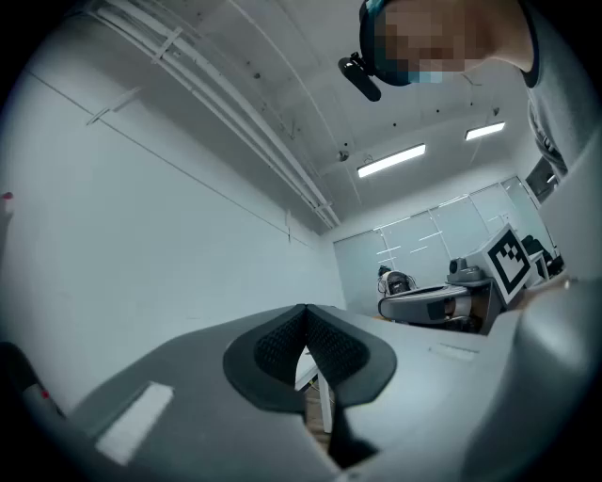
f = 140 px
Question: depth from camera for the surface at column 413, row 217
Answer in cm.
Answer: 232.7 cm

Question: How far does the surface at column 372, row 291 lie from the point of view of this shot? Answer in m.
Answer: 2.414 m

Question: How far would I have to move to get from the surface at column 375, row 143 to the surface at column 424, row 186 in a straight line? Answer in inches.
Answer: 54.0 in

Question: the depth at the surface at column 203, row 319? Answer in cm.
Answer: 74.8 cm

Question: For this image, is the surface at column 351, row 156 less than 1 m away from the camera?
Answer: no

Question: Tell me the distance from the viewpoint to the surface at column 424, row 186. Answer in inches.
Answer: 91.0 in

